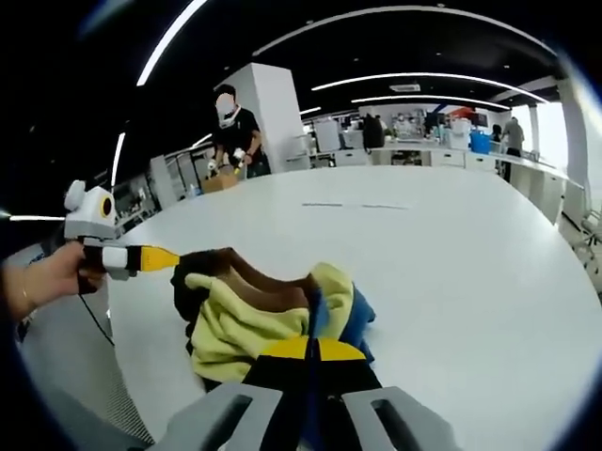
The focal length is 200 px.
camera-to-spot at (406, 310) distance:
18.3 cm.
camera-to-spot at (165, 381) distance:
13.6 cm.
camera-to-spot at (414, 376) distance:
11.7 cm.
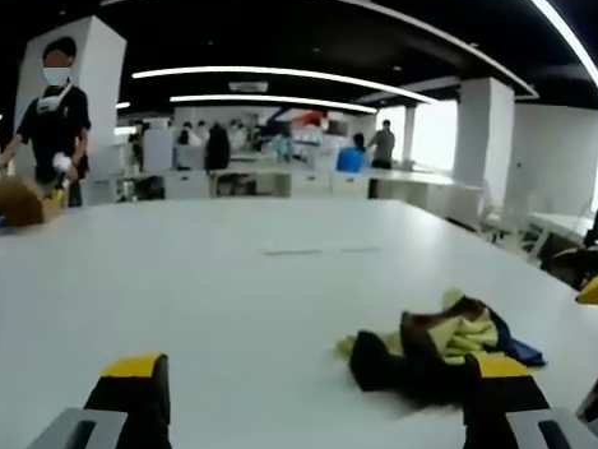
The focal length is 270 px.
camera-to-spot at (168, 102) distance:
505.6 cm.
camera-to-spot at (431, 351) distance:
23.6 cm.
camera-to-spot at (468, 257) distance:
62.1 cm.
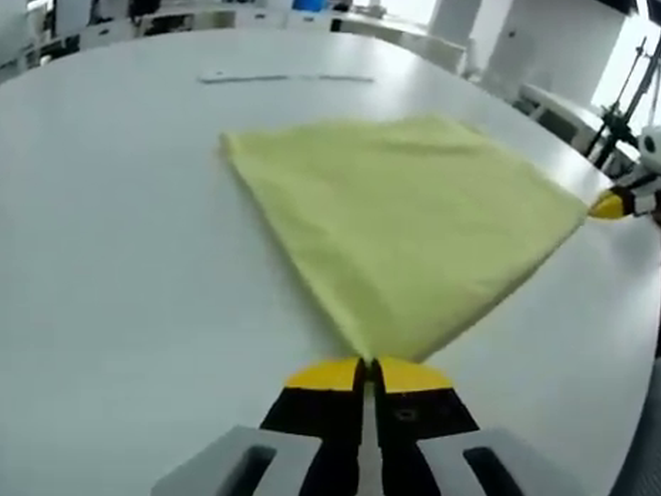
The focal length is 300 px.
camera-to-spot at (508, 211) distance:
24.2 cm.
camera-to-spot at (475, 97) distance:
58.6 cm.
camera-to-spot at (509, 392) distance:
12.6 cm.
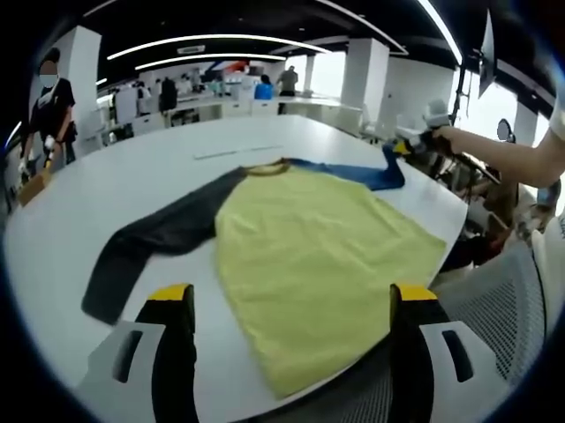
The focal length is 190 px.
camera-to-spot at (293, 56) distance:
479.9 cm.
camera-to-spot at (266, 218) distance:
30.0 cm.
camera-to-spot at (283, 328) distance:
16.4 cm.
